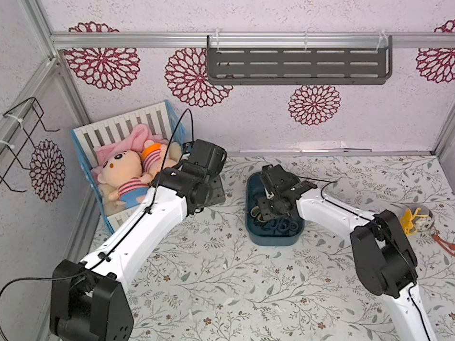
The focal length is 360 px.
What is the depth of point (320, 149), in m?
1.289
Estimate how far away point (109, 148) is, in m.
1.080
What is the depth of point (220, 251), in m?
1.001
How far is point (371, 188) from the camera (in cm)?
115.3
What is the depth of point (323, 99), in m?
1.153
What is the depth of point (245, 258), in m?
0.989
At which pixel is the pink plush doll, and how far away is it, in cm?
(118, 165), 98.5 cm
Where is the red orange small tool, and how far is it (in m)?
(449, 247), 1.009 m
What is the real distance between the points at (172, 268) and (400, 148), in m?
0.893
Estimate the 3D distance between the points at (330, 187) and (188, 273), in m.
0.524
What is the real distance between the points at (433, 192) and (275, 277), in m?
0.594
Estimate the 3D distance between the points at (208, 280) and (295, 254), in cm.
24.9
